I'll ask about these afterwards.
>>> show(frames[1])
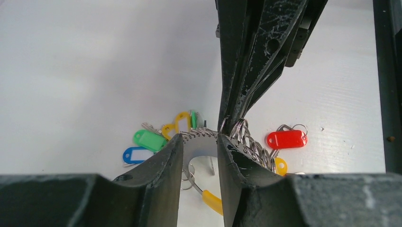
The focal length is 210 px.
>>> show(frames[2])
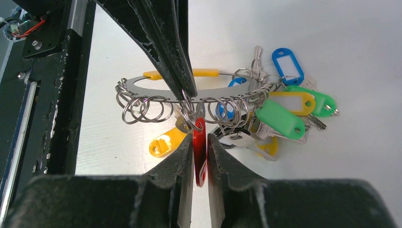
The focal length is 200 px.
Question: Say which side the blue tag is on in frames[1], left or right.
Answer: left

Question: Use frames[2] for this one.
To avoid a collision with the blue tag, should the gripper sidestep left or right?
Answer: left

